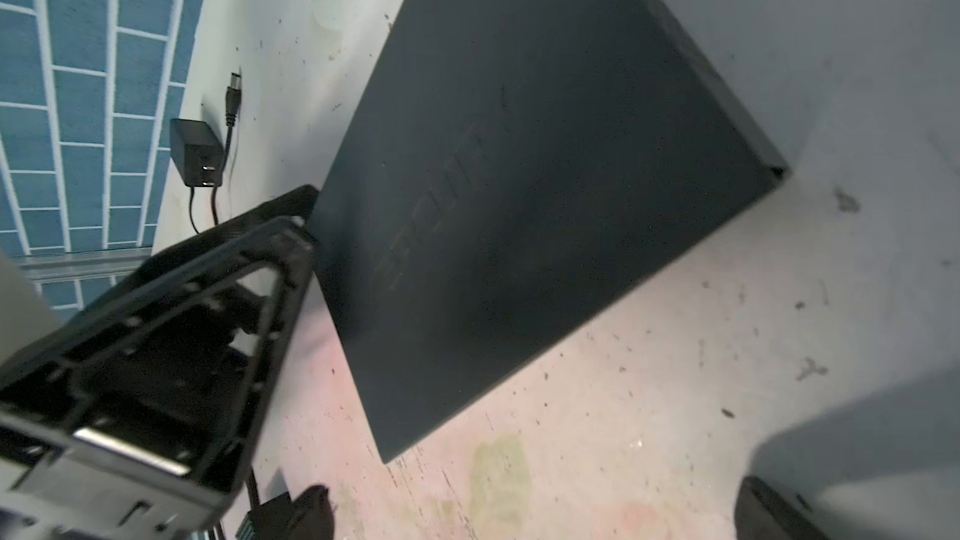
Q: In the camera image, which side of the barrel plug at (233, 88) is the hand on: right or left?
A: right
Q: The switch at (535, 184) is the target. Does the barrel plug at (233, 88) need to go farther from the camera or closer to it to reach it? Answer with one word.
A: closer
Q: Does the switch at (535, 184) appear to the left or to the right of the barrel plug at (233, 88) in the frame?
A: right
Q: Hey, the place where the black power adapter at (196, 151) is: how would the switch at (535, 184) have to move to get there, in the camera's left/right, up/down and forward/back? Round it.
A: left by 10 inches, then up by 3 inches, then forward by 9 inches
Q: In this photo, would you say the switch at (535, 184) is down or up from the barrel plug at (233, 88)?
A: down
